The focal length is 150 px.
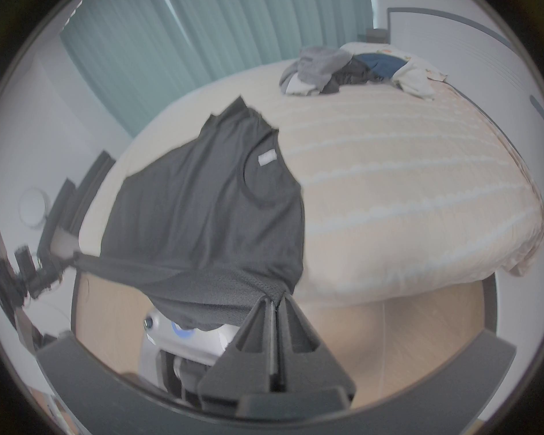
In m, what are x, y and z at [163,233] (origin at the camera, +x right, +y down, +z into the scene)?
(-0.198, 0.029, 0.235)

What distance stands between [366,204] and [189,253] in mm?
258

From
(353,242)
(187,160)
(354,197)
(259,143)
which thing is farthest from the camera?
(187,160)

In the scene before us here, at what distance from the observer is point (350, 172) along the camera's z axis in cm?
19.9

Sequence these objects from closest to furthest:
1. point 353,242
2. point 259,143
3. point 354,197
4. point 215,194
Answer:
1. point 353,242
2. point 354,197
3. point 215,194
4. point 259,143

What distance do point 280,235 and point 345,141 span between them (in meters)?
0.206

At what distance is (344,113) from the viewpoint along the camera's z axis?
0.271 m

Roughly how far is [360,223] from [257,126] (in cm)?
27.7

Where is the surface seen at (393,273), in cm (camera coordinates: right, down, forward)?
(13.8, 6.3, 13.4)

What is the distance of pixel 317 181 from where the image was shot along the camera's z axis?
0.207m

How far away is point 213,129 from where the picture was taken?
0.351m

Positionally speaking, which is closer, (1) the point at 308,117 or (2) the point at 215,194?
(2) the point at 215,194

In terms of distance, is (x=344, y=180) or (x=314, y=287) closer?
(x=314, y=287)

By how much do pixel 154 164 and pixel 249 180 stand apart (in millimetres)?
358

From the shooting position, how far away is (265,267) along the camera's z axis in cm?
16.4

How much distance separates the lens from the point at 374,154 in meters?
0.203

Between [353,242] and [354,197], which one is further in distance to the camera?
[354,197]

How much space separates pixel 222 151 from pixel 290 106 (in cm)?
21.8

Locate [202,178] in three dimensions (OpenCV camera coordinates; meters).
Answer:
(-0.133, -0.074, 0.264)

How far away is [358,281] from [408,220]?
99 millimetres

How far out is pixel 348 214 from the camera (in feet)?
0.562

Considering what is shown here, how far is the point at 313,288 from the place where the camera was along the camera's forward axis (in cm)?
15.7

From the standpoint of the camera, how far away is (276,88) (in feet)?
1.413
